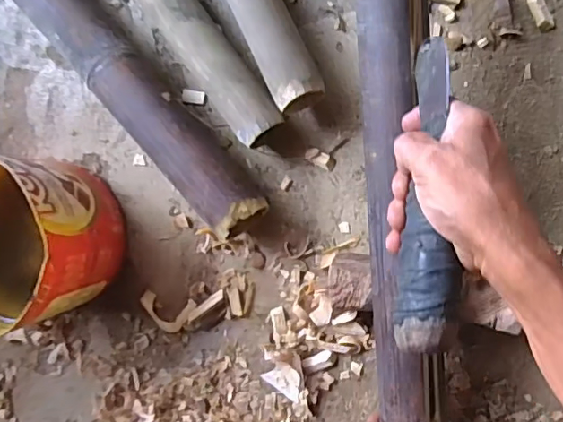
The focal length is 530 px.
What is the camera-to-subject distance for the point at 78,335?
1.932 feet

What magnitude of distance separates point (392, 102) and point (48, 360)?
44.4 cm

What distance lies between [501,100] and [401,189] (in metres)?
0.180

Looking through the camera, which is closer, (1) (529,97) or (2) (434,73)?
(2) (434,73)

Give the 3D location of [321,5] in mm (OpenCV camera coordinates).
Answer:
(39, -185, 475)

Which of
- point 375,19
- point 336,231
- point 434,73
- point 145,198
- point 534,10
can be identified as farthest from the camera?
point 145,198

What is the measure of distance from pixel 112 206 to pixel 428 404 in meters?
0.344

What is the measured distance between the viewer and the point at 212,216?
0.472 meters

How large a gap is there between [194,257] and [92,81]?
0.582 ft

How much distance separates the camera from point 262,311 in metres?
0.514

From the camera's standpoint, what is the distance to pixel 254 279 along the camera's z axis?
20.32 inches

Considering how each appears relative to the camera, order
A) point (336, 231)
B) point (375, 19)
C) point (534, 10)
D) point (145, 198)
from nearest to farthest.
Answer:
1. point (375, 19)
2. point (534, 10)
3. point (336, 231)
4. point (145, 198)

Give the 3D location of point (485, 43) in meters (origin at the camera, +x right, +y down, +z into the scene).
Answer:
(0.175, -0.145, 0.424)

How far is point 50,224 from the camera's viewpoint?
475 mm

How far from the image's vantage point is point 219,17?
507 mm

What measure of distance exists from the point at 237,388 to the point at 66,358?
0.598 feet

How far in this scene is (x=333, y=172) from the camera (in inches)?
19.00

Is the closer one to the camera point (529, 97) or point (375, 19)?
point (375, 19)

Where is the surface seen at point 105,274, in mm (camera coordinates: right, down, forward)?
(-155, 59, 544)

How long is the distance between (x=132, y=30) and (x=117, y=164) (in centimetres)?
12.7

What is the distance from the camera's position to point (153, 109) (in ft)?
1.588

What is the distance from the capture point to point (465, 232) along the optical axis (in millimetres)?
253

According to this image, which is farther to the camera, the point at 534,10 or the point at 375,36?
the point at 534,10
